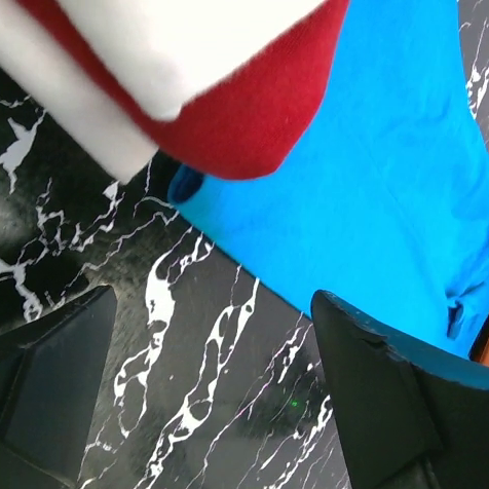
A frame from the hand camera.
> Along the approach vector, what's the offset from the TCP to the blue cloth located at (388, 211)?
Approx. 14.1 cm.
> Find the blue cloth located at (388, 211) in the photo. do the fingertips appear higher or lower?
Lower.
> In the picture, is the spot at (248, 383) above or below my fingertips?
Below.
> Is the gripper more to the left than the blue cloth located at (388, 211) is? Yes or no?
yes
